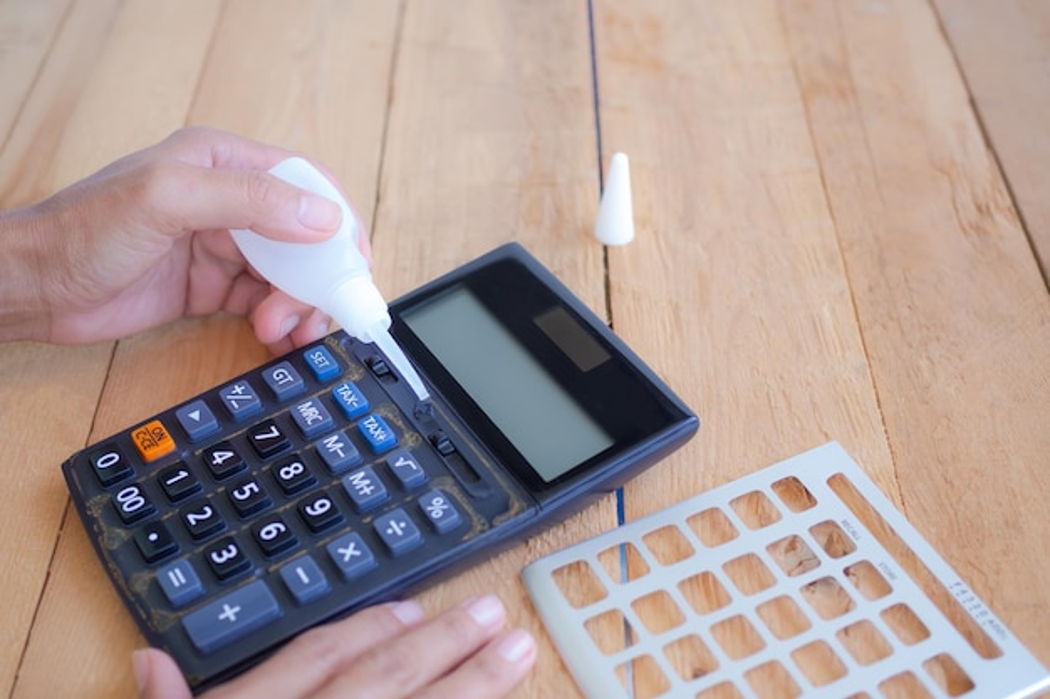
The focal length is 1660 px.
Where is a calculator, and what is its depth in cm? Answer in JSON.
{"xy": [369, 465], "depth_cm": 49.4}
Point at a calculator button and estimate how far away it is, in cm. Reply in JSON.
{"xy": [232, 617], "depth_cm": 45.5}
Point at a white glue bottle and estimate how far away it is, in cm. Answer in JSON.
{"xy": [329, 272], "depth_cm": 52.6}
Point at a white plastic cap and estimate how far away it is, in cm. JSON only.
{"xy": [616, 205], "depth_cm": 58.4}
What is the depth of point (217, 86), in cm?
66.3
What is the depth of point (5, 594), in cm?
48.3
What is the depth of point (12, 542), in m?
0.495
